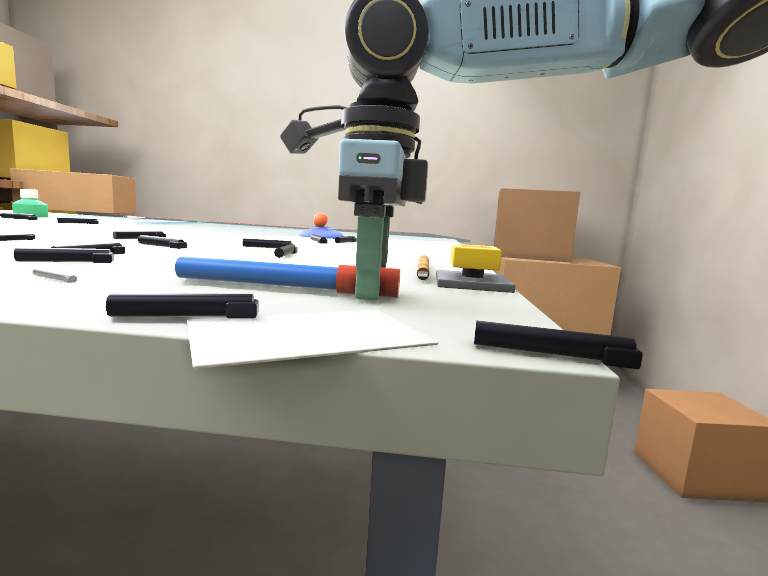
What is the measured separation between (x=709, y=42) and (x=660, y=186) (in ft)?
7.495

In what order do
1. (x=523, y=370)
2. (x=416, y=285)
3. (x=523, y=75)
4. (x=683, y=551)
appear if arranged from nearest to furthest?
(x=523, y=370) < (x=523, y=75) < (x=416, y=285) < (x=683, y=551)

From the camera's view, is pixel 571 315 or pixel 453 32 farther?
pixel 571 315

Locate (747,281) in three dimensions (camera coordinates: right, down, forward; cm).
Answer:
(137.4, -2.5, 160.4)

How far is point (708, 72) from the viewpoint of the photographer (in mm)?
1930

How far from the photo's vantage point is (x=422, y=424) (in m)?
0.244

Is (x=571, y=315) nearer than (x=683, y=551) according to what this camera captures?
No

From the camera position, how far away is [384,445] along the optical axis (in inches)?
9.77

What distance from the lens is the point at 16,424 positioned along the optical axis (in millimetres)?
1551

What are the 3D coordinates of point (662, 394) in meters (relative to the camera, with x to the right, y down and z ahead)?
(0.997, 0.381, 1.519)

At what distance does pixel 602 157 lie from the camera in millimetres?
2526

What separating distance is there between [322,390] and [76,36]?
3556 millimetres

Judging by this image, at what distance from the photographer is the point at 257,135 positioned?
2708 mm

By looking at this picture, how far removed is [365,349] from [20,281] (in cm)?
34.2

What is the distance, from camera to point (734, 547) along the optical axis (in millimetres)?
1156

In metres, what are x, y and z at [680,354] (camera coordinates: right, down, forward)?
(1.381, 0.310, 1.977)

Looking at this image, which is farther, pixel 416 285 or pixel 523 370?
pixel 416 285

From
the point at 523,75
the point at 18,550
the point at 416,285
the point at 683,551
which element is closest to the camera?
the point at 523,75

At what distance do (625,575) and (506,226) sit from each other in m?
1.534

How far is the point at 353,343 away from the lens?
0.823 feet

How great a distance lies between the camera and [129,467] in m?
1.343

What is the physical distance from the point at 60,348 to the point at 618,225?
112.75 inches

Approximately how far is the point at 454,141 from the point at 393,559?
2575 millimetres
